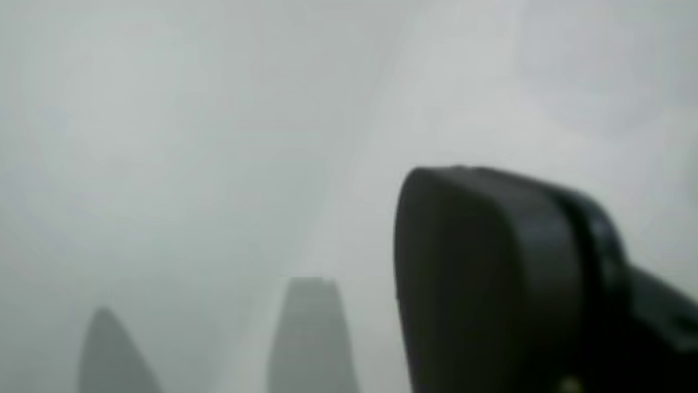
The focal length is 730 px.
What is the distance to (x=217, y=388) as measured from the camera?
0.536ft

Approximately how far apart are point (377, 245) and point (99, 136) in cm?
7.3

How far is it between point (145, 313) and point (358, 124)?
2.63 inches

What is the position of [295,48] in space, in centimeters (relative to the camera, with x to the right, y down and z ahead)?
(-1.4, -3.5, 17.8)

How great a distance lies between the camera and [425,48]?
0.579 feet

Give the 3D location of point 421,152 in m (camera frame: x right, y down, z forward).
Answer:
(0.015, -0.010, 0.172)

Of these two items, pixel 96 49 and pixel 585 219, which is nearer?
pixel 585 219

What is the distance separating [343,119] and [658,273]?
72 mm

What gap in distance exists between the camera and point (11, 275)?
0.170m

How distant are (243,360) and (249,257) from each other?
0.024 metres

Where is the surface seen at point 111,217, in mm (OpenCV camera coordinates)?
(-58, 5, 172)

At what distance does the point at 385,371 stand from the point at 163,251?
0.191ft

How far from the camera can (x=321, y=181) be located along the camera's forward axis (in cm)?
17.2

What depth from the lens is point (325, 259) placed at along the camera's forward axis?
0.551 feet

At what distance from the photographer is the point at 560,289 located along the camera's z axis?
0.234ft

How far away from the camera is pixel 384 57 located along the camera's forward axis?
0.177 m

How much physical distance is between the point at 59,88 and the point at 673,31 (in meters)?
0.140

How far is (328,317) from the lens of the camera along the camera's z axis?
16.5 cm

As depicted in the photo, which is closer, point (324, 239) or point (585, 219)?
point (585, 219)

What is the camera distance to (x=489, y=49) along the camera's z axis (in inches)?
6.93
